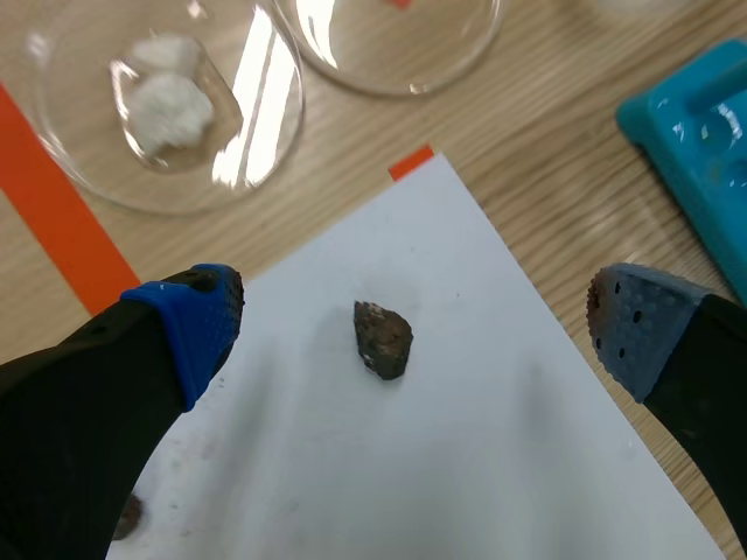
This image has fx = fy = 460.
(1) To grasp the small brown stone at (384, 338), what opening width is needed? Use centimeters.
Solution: About 1.8 centimeters.
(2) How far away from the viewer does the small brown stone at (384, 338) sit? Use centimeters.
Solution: About 14.9 centimeters.
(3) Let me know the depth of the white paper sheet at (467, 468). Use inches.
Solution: About 6.6 inches.
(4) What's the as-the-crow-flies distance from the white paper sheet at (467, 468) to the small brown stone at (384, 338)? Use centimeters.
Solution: About 6.2 centimeters.
